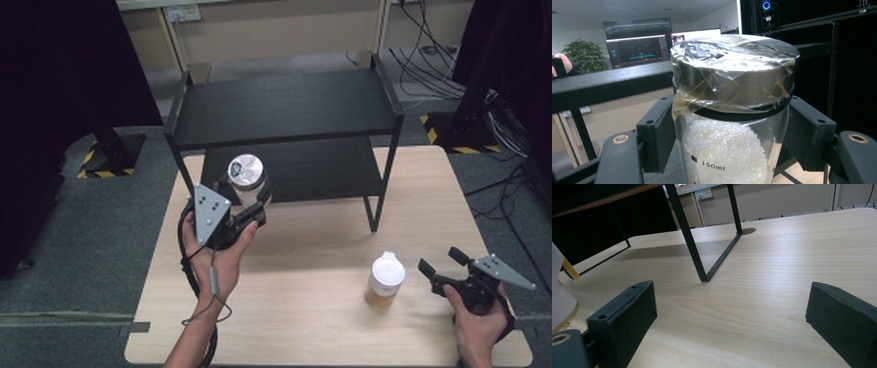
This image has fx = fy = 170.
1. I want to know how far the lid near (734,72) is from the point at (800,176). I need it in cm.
roughly 47.9 centimetres
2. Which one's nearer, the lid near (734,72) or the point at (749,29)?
the lid near (734,72)
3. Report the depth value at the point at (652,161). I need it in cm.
roughly 7.7 centimetres
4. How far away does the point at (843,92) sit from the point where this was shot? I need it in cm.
roughly 92.5 centimetres
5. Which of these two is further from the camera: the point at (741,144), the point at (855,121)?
the point at (855,121)
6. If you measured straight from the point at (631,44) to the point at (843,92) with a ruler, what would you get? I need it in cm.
roughly 170.0 centimetres
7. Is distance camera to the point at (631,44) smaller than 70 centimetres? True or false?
false
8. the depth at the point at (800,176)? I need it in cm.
roughly 42.5 centimetres
